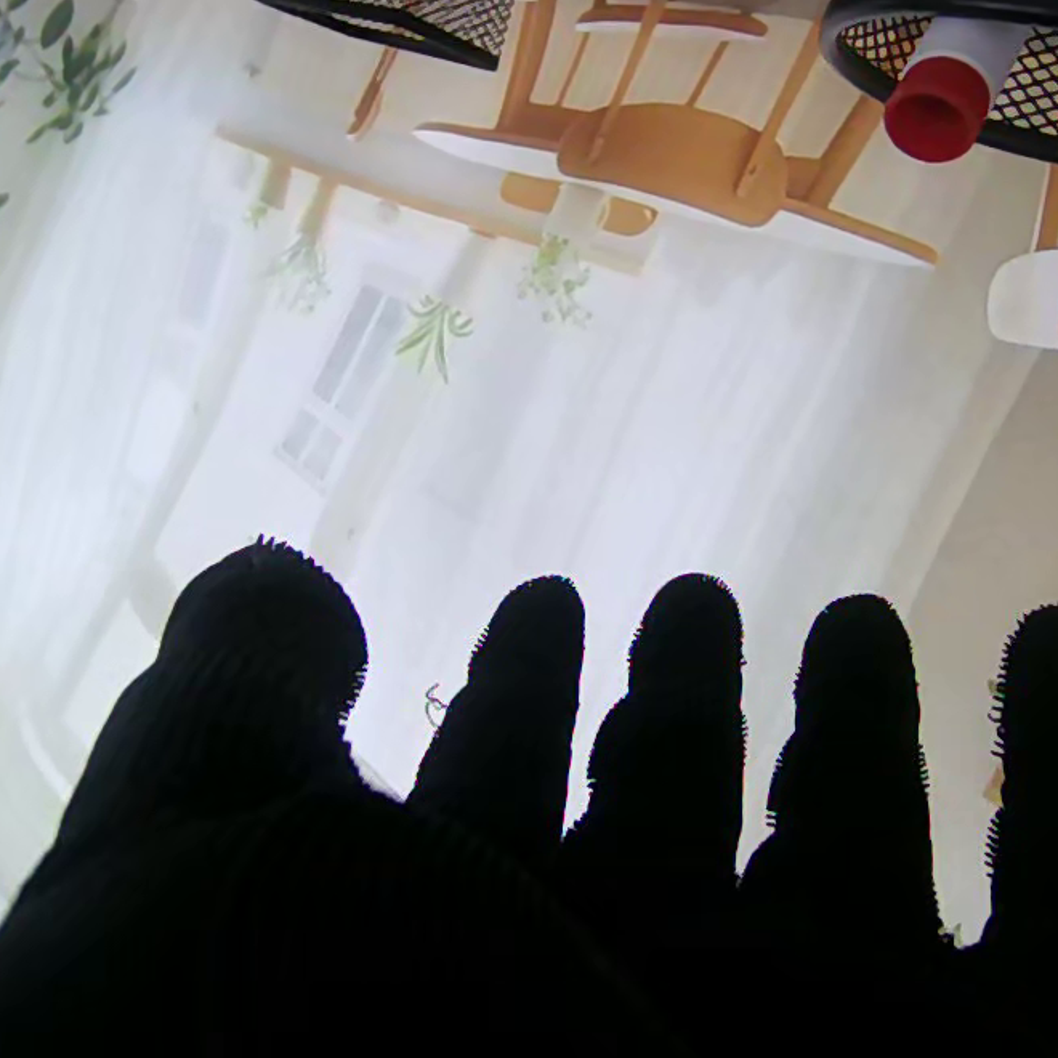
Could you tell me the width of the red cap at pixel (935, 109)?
It measures about 0.014 m.
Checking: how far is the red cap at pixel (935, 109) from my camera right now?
Its depth is about 0.129 m.
